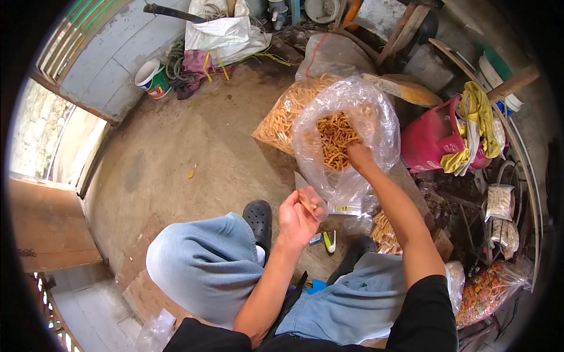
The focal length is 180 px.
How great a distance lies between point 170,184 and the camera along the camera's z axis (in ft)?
2.369

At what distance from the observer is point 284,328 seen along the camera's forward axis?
1.042 feet

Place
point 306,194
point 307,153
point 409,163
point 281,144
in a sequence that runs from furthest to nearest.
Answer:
point 409,163 → point 281,144 → point 307,153 → point 306,194

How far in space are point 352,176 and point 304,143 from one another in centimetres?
21.5

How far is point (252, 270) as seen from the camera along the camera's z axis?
335mm

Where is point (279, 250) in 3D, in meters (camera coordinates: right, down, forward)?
(-0.010, 0.130, 0.331)

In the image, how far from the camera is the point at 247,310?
0.938 feet

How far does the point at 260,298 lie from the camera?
0.299 meters

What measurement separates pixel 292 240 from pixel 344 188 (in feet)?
1.076

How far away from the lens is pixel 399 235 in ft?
0.985

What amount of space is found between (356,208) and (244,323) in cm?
56.6

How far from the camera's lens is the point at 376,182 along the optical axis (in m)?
0.404

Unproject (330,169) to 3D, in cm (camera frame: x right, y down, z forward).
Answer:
(16.1, -4.8, 61.6)

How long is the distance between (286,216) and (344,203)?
0.914 ft

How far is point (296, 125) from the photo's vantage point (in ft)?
1.513

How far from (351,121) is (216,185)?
0.579 m

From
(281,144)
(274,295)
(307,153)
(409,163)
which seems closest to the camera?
(274,295)

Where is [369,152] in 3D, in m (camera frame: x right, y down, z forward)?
(0.250, -0.089, 0.484)

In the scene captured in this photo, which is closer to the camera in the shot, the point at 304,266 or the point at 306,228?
the point at 306,228

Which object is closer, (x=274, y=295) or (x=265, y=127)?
(x=274, y=295)

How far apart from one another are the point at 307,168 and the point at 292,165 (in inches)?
8.29

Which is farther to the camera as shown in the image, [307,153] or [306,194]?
[307,153]

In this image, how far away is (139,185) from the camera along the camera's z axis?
74.6cm
